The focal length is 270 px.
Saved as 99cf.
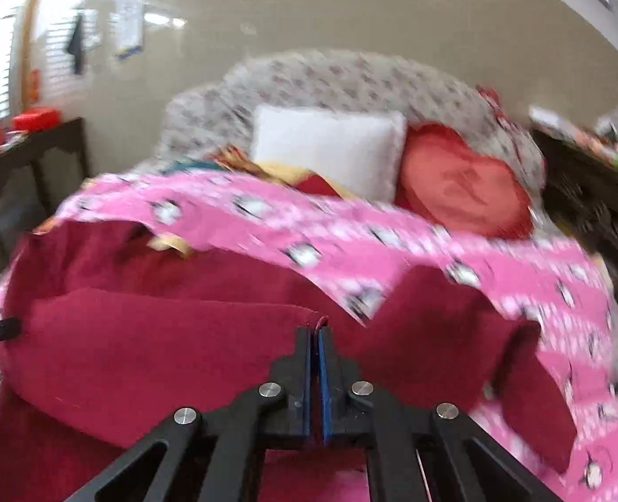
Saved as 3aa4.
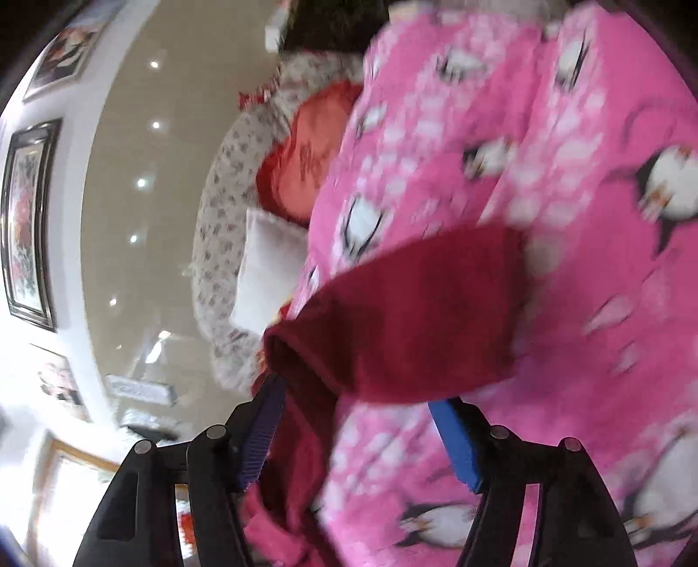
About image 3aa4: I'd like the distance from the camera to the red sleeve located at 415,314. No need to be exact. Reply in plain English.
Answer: Roughly 13 cm.
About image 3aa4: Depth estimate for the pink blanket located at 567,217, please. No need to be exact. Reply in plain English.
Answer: 9 cm or so.
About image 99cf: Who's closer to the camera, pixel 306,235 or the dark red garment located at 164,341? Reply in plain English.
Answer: The dark red garment located at 164,341 is nearer.
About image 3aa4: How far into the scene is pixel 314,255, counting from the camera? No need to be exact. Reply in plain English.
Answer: 30 cm.
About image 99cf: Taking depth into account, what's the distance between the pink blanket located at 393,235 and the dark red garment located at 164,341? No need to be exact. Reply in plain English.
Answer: Estimated: 31 cm.
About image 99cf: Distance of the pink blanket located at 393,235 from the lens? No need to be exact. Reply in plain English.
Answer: About 36 cm.
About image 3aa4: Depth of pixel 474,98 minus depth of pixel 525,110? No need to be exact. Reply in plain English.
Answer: It's 3 cm deeper.
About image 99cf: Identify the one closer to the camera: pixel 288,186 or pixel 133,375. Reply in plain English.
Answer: I'd say pixel 133,375.
